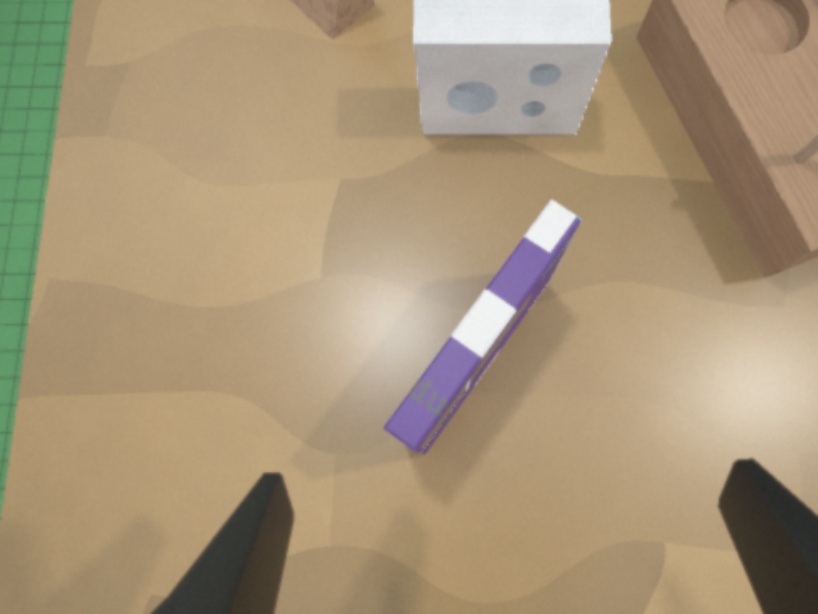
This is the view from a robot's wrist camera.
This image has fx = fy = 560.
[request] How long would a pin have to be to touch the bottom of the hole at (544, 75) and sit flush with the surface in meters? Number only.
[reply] 0.007
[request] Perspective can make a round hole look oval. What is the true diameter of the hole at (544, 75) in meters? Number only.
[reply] 0.012
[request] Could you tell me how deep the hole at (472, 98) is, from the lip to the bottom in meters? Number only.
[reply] 0.010
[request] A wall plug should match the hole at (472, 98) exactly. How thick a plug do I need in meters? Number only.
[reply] 0.020
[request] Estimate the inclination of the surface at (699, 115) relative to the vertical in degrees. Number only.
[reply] 0
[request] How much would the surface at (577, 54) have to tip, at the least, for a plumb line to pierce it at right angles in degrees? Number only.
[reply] 90
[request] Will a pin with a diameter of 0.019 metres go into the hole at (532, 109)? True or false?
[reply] False
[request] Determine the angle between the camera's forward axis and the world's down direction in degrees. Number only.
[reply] 17
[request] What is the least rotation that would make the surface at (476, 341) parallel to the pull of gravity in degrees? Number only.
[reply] 89
